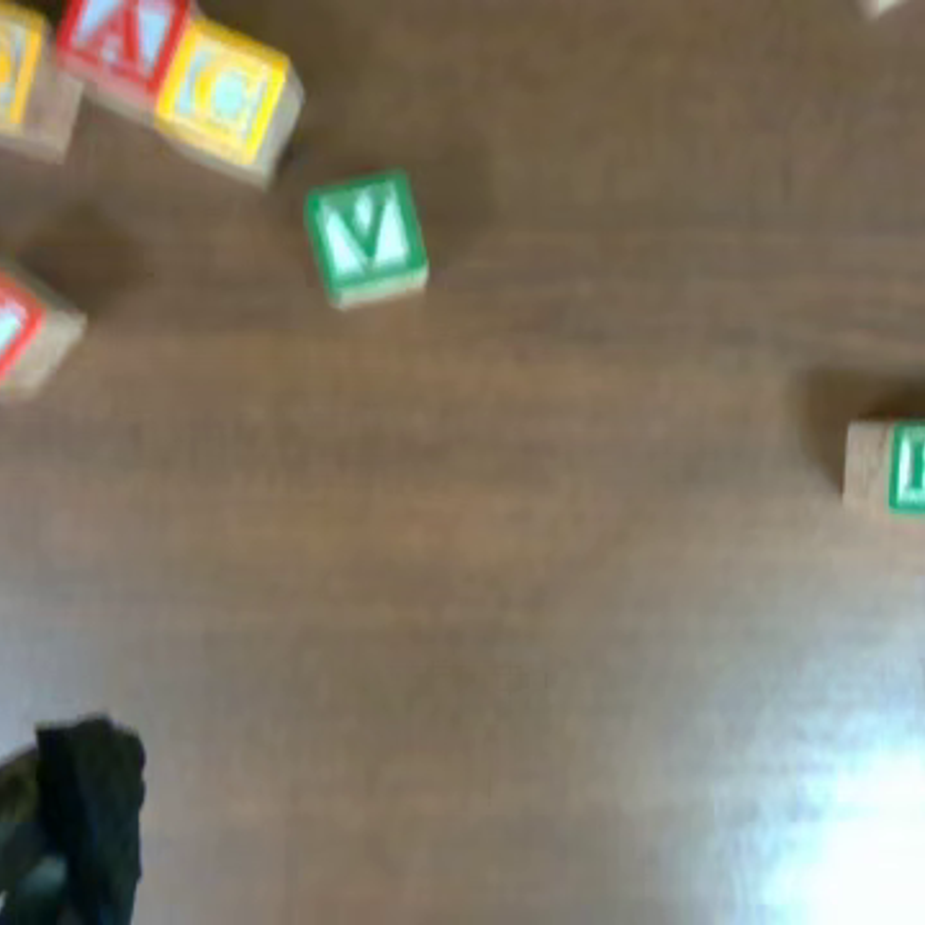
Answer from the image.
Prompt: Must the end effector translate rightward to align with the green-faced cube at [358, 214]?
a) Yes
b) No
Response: b

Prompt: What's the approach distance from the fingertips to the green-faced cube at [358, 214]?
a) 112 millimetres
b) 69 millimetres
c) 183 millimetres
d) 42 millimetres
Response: c

